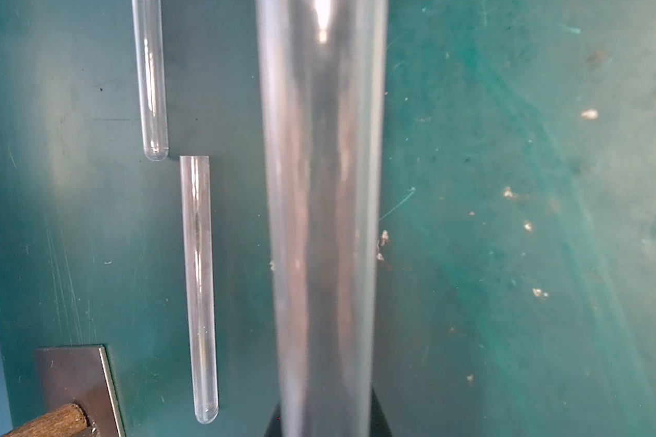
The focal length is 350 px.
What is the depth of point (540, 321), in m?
0.118
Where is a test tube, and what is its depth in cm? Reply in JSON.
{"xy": [196, 198], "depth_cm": 19.7}
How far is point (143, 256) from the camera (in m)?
0.233
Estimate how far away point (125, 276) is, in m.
0.246
